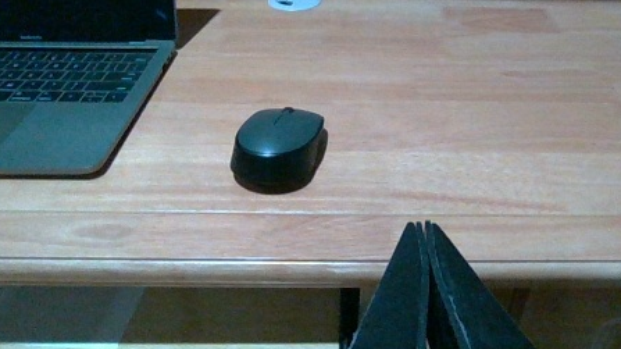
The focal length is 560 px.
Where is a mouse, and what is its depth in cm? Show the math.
Position in the image: (281, 142)
Opposite edges: (234, 141), (321, 159)
Apparent size = √((321 - 234)² + (159 - 141)²) = 89 px
Real size ≈ 6.5 cm
Distance = focal length · real size / apparent size = 560 · 6.5 / 89 = 40.9 cm
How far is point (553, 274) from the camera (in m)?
0.333
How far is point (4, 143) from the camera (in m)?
0.409
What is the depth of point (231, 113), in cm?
46.9
